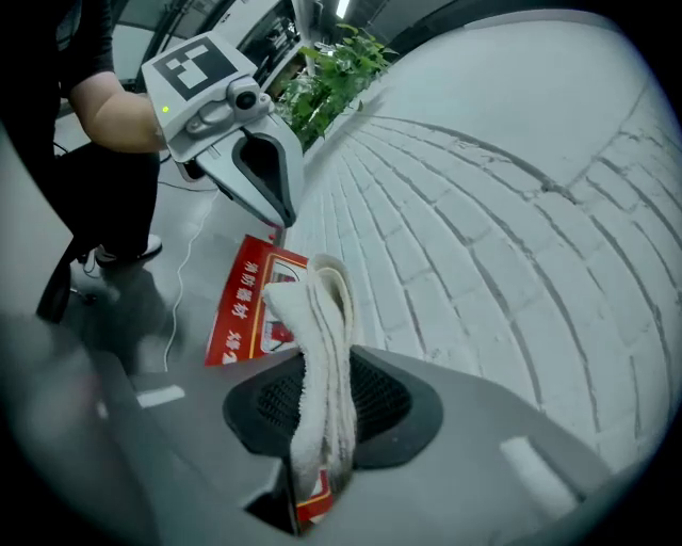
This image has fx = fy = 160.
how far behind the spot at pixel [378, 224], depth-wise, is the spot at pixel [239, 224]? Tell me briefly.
57.2 cm farther.

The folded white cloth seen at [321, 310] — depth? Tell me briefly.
Maybe 10.8 cm.

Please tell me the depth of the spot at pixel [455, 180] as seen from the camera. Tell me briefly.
Somewhere near 26.5 cm.

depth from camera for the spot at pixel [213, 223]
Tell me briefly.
83.7 cm.

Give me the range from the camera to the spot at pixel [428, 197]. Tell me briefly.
Roughly 30.6 cm from the viewpoint.

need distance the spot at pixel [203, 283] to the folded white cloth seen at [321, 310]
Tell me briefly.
Best guess: 83.0 cm.

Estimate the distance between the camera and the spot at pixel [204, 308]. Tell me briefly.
I'd estimate 58.0 cm.

